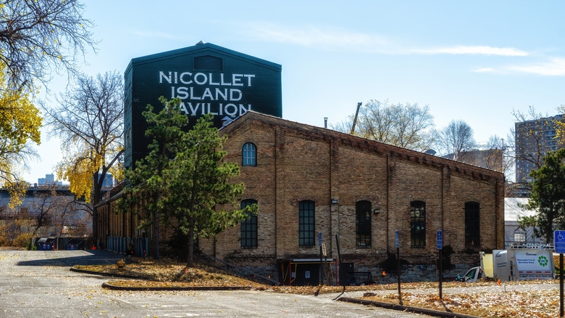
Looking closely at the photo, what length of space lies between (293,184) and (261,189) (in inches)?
72.9

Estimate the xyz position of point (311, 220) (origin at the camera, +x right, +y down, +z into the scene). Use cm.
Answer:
(167, 357, 3528)

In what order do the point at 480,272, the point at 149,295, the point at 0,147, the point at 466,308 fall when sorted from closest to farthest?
1. the point at 466,308
2. the point at 149,295
3. the point at 0,147
4. the point at 480,272

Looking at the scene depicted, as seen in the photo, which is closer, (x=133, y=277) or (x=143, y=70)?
(x=133, y=277)

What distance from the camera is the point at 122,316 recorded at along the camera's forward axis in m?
14.4

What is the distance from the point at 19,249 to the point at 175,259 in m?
36.4

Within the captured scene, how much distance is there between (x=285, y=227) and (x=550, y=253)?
13.9 meters

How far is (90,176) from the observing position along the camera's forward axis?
56438 mm

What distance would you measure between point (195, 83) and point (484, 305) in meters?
31.9

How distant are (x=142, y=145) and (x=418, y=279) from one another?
21958 mm

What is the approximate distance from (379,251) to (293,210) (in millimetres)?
5664

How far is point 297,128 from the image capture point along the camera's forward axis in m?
35.2

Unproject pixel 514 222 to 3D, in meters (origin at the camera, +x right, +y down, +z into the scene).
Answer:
(18.27, 4.99, 47.62)

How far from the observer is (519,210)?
49.3 m

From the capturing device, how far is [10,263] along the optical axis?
108ft

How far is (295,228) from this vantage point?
3484cm

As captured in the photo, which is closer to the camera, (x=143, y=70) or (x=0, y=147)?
(x=0, y=147)

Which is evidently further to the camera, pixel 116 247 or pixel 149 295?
pixel 116 247

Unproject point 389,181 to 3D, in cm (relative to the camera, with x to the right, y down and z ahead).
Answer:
(637, 132, 3609)

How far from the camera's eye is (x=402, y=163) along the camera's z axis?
36.3m

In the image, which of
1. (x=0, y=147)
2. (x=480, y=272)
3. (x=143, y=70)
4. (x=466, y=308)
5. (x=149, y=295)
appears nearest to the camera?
(x=466, y=308)

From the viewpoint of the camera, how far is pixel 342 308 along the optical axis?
58.8 ft

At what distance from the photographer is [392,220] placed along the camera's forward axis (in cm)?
3600
